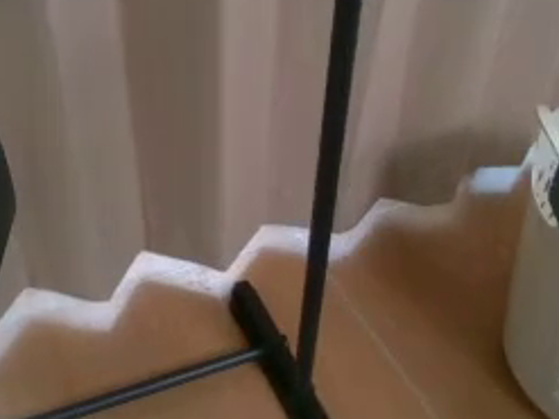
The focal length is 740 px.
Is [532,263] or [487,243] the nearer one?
[532,263]

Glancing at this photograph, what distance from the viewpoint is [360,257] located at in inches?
46.44

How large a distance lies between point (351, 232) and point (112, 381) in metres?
0.450

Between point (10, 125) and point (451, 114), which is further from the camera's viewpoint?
point (451, 114)

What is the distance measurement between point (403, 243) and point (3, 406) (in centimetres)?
65.1

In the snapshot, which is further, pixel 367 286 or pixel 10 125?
pixel 367 286

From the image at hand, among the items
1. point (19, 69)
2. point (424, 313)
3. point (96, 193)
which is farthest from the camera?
point (424, 313)

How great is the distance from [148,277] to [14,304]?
0.197m

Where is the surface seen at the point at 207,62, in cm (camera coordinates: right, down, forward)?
(-8.6, -17.4, 86.5)

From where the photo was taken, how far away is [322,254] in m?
0.777

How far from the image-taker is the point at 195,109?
914 millimetres

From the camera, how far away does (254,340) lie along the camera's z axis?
1012 millimetres

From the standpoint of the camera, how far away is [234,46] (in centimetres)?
87.5

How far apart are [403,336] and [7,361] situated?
0.547 metres

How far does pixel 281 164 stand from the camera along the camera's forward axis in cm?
109.3

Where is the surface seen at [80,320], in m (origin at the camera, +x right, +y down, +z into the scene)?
(-0.283, 0.157, 1.037)

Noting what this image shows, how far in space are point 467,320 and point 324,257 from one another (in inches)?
15.75

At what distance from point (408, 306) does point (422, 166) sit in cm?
22.8

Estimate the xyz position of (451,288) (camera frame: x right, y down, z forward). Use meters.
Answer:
(0.259, 0.119, 1.138)

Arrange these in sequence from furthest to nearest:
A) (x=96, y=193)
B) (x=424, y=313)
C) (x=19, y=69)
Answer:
(x=424, y=313) → (x=96, y=193) → (x=19, y=69)

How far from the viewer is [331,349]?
103.3 centimetres

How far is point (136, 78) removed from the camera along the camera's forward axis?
0.911 meters

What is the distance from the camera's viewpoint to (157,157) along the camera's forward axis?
981 mm
